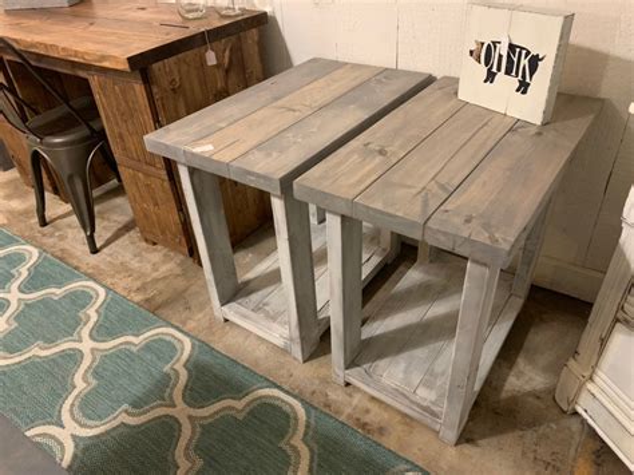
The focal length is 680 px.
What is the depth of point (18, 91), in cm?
227.0
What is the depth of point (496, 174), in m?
1.336
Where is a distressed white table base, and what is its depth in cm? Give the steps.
Location: (423, 327)
Opposite edges: (332, 327), (511, 324)
Size in pixels = √((511 - 332)² + (327 - 324)²) = 179 px
Actual size ≈ 42.9 cm
Distance = focal length × actual size / size in pixels = 680 × 42.9 / 179 = 163.0 cm
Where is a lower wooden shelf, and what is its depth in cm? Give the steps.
Location: (424, 339)
Opposite edges: (373, 395), (502, 273)
Size in pixels = √((502 - 373)² + (395 - 273)²) = 178 px
Actual size ≈ 44.2 cm
Distance = focal length × actual size / size in pixels = 680 × 44.2 / 178 = 168.9 cm
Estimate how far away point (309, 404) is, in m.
1.638
